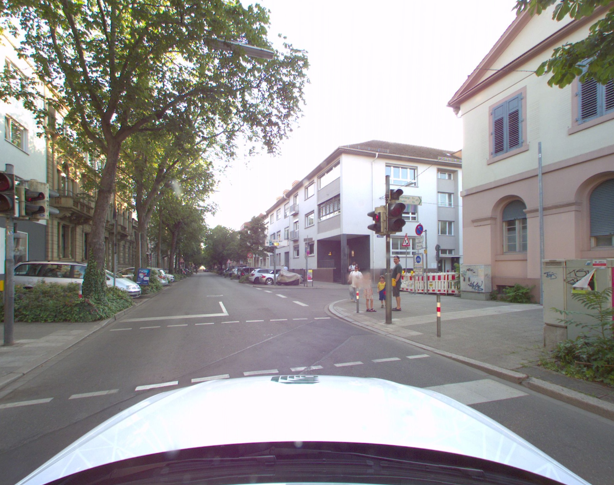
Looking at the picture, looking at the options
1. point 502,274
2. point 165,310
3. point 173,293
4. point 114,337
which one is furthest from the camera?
point 173,293

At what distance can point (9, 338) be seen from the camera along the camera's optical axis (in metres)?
5.10

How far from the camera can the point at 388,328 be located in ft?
23.6

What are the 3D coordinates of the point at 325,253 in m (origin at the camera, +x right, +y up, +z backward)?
(1.75, -1.10, -28.69)

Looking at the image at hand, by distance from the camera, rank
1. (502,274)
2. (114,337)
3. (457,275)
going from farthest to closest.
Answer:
(457,275) > (502,274) > (114,337)

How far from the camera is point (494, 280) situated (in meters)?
11.7

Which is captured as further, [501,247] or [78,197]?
[501,247]

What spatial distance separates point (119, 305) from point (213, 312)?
315 centimetres

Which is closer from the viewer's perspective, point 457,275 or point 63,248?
point 457,275

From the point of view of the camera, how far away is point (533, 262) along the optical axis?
1049 cm

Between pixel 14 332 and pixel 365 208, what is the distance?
2214 centimetres

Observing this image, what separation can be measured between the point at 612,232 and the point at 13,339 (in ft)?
49.8

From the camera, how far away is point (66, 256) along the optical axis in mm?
19357

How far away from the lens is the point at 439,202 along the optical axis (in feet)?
91.0

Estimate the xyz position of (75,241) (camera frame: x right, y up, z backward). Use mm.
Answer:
(-17104, 59, -20394)

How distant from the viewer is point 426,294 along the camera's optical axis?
14.9 metres

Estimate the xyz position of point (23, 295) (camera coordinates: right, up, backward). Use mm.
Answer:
(-7749, -1406, -7360)

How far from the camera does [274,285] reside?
73.2 feet

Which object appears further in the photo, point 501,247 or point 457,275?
point 457,275

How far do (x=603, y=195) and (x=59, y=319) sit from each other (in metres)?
15.9

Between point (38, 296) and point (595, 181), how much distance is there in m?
16.3

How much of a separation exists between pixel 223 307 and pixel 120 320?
3.32 m

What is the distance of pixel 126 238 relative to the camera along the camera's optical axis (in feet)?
114
